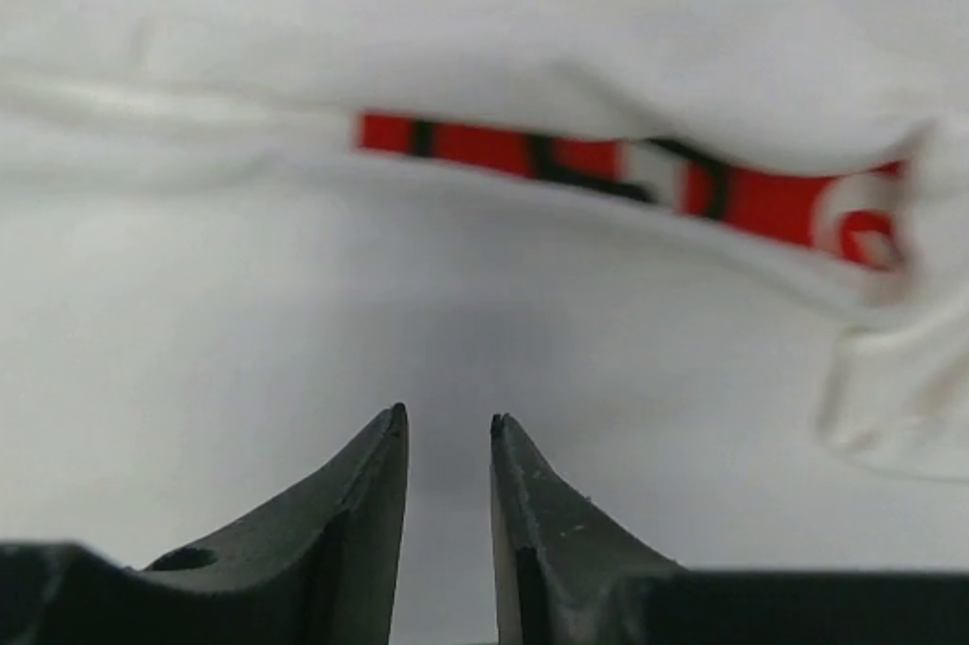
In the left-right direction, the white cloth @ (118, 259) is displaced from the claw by 7 centimetres left.
